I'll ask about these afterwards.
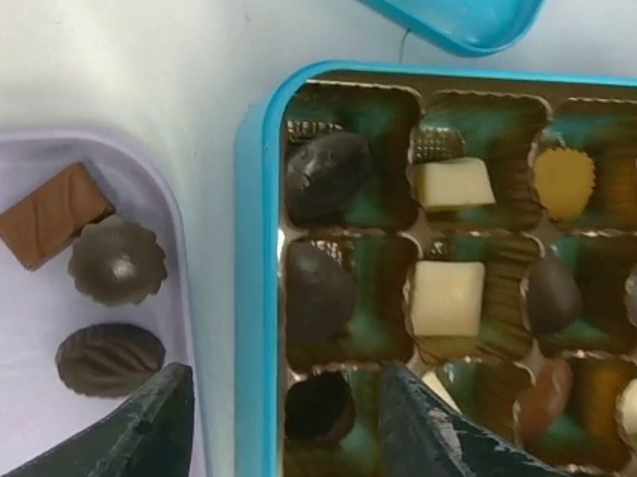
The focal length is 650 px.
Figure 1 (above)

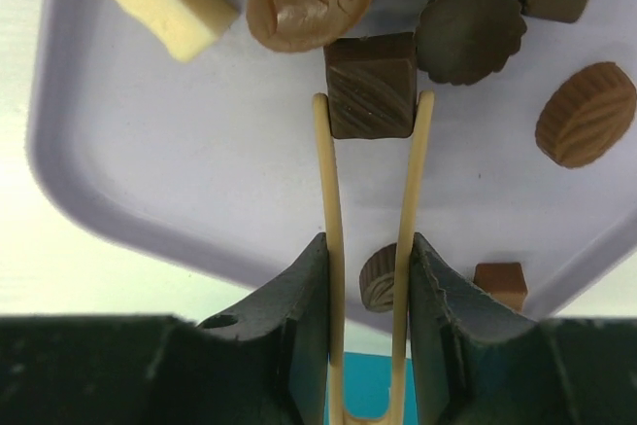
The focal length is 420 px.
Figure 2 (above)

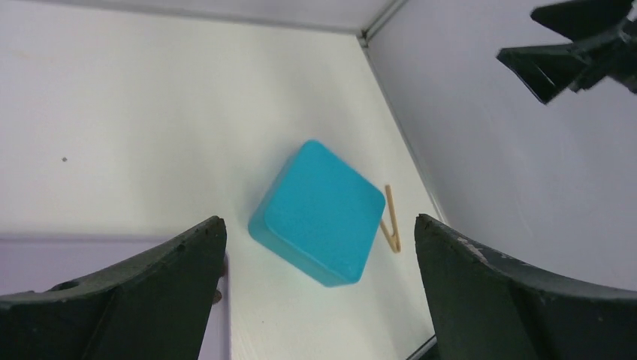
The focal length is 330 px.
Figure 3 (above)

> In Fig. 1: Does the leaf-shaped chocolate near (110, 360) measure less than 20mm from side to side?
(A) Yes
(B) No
B
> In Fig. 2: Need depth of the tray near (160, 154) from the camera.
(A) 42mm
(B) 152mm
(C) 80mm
B
